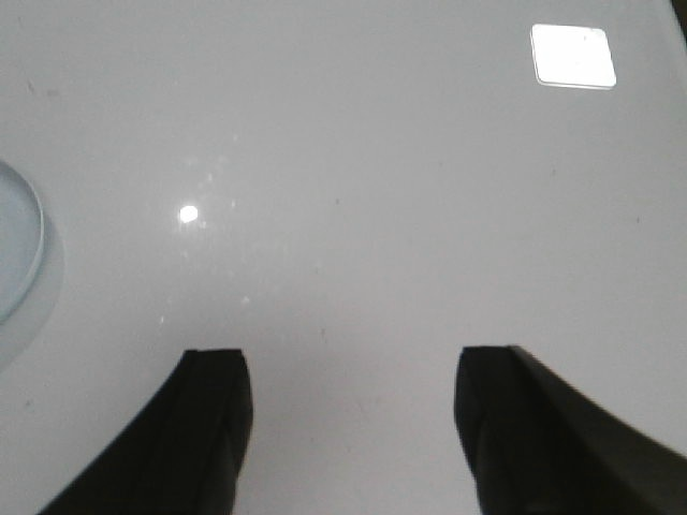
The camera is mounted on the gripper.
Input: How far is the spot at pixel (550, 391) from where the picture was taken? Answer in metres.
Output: Approx. 0.091 m
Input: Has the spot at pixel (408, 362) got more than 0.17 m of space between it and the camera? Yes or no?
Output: Yes
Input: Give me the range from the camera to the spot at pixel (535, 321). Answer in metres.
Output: Approx. 0.399 m
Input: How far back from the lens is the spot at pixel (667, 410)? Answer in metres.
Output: Approx. 0.373 m
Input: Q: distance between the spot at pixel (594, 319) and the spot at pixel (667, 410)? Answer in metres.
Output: Approx. 0.076 m
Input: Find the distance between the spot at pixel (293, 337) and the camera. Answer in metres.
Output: Approx. 0.383 m
